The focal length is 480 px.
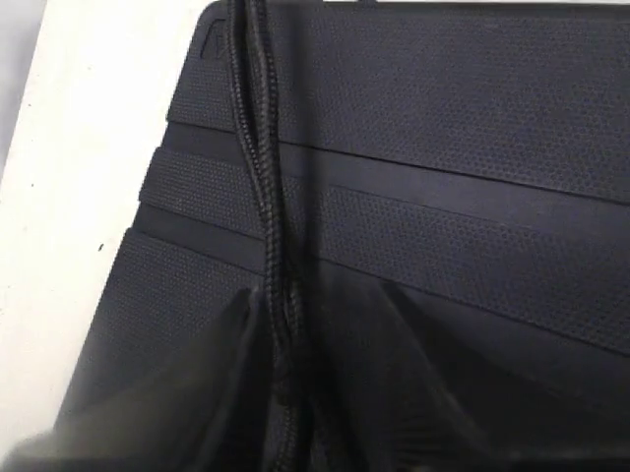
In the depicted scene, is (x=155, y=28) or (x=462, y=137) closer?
(x=462, y=137)

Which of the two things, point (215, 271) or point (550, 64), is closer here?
point (550, 64)

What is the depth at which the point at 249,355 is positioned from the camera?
0.11 m

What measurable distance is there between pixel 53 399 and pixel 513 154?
30.7 cm

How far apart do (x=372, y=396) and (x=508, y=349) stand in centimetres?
4.1

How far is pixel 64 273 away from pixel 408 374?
11.79 inches

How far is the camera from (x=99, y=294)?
306mm

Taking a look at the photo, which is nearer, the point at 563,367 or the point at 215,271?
the point at 563,367

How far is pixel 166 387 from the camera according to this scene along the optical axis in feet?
0.24

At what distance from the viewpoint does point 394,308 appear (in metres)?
0.10

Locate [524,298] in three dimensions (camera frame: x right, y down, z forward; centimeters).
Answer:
(5.6, 2.2, 13.0)

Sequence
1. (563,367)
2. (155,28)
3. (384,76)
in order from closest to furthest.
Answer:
(563,367), (384,76), (155,28)

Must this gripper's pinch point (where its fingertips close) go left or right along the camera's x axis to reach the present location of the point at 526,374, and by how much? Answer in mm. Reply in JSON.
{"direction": "right", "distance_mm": 53}

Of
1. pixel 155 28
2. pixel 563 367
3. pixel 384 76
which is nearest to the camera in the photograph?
pixel 563 367

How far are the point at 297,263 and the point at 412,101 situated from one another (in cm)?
6.5

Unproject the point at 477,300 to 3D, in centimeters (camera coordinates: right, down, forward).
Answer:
(4.6, 2.4, 13.5)

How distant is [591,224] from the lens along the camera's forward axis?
126 millimetres

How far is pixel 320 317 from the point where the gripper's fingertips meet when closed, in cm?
3.6

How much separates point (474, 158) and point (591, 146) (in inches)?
1.16

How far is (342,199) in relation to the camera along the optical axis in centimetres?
16.2

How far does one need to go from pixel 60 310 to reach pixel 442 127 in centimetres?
28.2

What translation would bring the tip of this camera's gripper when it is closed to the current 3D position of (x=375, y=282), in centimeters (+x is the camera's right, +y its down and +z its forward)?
(1.8, -1.1, 3.0)

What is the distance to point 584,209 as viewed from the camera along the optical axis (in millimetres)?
128

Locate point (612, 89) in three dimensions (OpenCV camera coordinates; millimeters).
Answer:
(80, -33, 131)

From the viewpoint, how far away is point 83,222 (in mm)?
329

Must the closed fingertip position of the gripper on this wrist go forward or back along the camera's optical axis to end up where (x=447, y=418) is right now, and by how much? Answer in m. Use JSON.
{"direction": "back", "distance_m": 0.052}

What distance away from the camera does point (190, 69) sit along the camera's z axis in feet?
0.69
